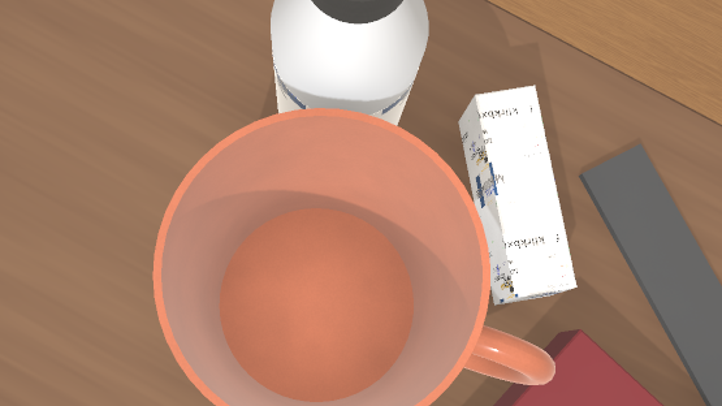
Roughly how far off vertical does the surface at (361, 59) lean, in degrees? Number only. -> 21
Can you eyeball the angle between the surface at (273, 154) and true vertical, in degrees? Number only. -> 1
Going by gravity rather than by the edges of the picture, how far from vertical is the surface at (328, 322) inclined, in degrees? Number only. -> 90
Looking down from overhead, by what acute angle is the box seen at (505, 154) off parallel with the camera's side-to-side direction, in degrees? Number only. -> 80
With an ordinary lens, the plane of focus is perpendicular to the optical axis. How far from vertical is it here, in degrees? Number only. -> 77
